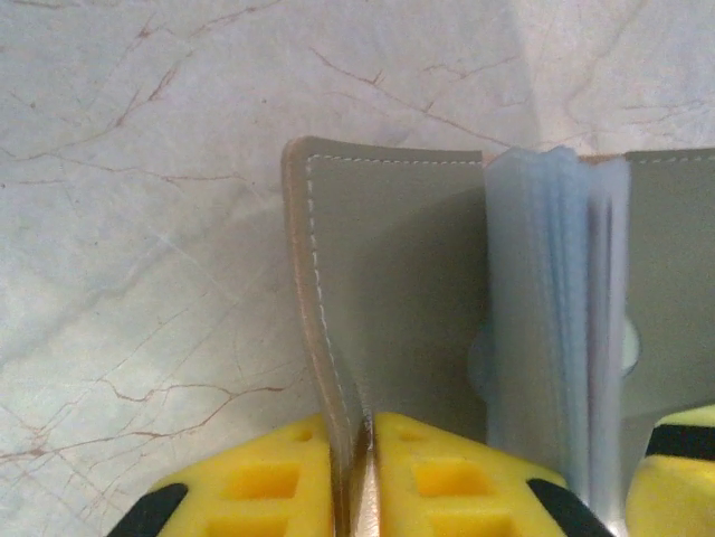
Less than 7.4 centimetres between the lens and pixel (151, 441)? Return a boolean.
False

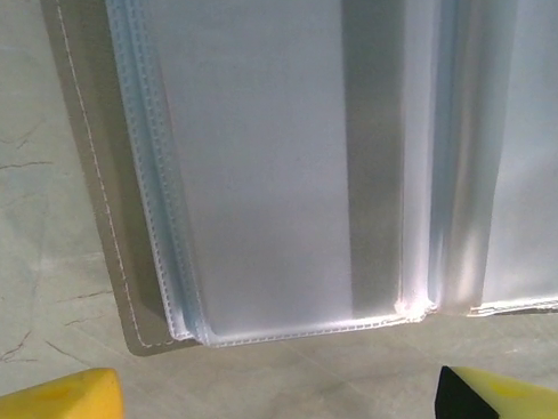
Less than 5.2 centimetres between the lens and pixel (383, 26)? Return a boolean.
False

